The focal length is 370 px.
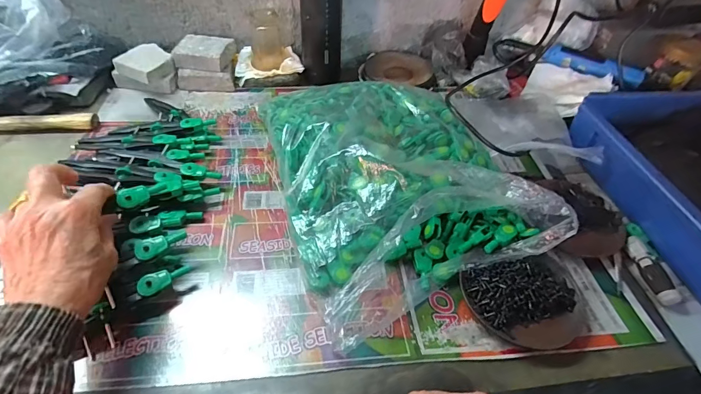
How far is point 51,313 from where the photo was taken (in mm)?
234

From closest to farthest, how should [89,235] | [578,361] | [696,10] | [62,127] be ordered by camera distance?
[89,235], [578,361], [62,127], [696,10]

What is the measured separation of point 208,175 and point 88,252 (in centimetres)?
18.3

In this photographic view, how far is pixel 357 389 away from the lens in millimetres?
297

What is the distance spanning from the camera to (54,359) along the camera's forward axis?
0.737ft

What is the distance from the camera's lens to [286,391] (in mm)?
293

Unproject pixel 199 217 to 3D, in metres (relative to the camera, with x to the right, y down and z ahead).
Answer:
(-0.169, 0.023, 0.411)

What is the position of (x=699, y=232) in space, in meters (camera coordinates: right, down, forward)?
(0.342, 0.035, 0.360)

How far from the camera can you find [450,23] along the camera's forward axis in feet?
2.256

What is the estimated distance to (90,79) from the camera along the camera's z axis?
0.559 m

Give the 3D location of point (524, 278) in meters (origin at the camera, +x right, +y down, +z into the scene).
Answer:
(0.168, 0.079, 0.354)

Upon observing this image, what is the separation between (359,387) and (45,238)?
0.849ft

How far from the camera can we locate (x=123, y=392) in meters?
0.289

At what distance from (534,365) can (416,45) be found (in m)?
0.593

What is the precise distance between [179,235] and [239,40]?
0.428 metres

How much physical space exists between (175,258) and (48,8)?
1.505 feet

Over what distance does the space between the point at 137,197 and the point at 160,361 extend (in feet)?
0.501

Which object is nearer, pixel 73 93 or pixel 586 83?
pixel 73 93

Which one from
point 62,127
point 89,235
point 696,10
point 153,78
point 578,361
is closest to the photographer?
point 89,235

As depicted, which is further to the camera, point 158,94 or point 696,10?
point 696,10

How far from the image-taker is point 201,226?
409mm

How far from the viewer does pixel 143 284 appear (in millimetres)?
329

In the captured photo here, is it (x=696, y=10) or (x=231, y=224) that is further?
(x=696, y=10)
